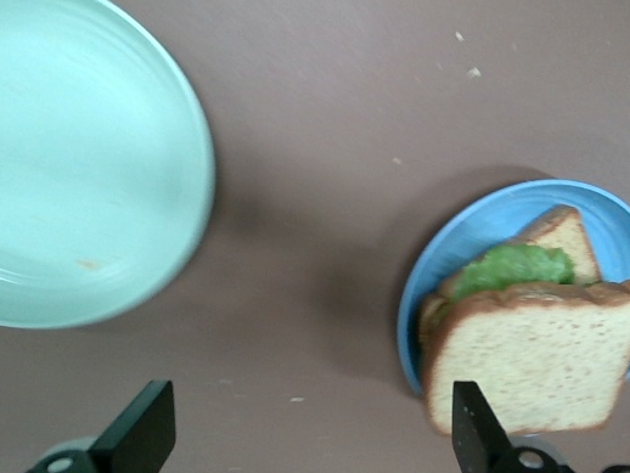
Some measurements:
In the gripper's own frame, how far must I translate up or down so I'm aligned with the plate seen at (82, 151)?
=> Up by 8.8 cm
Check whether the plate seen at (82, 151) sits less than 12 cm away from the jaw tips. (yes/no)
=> No
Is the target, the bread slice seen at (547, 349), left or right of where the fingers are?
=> Right
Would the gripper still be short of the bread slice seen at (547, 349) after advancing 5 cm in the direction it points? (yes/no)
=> Yes
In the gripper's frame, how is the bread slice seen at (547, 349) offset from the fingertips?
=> Right by 13.6 cm, down by 3.3 cm, forward by 12.3 cm
